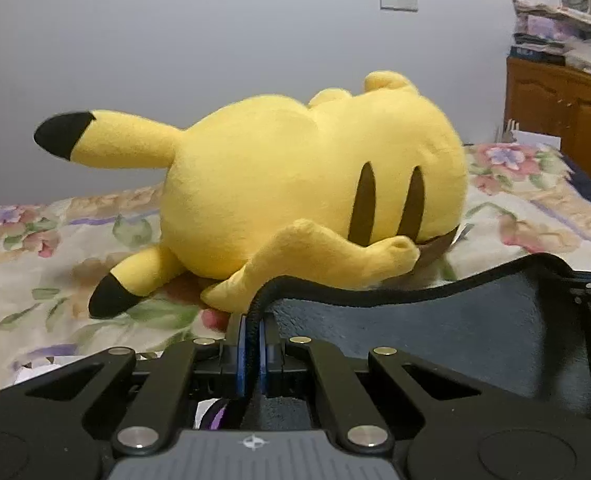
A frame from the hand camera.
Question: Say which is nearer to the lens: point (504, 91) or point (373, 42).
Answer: point (373, 42)

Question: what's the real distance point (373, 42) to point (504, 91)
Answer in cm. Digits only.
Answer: 74

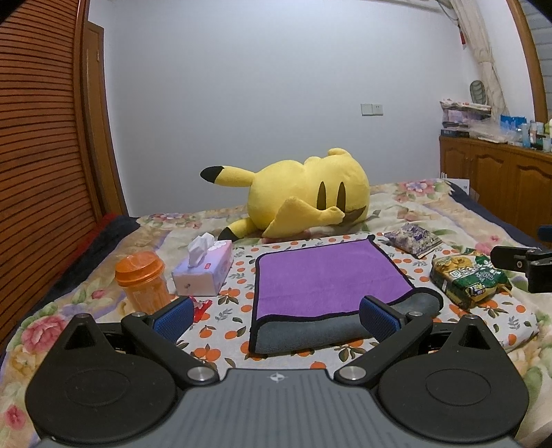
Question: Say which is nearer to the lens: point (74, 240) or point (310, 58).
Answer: point (74, 240)

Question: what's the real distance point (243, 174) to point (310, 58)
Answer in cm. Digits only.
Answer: 132

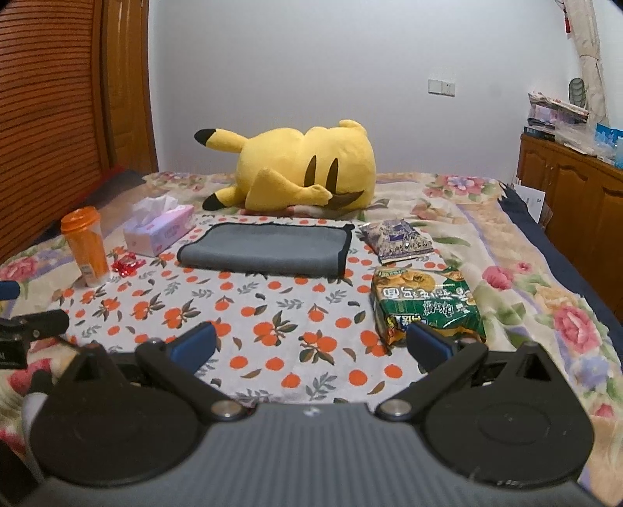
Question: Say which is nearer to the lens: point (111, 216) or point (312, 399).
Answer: point (312, 399)

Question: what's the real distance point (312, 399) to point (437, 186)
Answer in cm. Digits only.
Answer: 89

